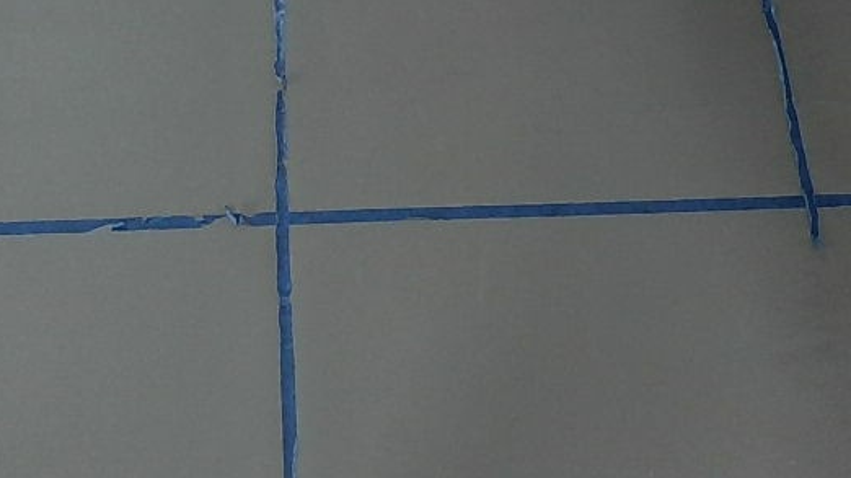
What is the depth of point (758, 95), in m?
0.891
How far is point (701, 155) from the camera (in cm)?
87.4
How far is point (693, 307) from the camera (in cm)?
81.9
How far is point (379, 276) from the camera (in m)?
0.819
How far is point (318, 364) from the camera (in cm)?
79.1
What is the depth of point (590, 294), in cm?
81.9
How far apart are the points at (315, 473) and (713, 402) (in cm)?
28.3
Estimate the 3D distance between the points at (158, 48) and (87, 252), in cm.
17.0
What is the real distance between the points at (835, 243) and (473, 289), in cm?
27.8
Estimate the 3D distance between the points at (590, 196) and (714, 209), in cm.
9.4
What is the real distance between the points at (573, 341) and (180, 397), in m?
0.281
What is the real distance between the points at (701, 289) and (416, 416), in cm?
23.0
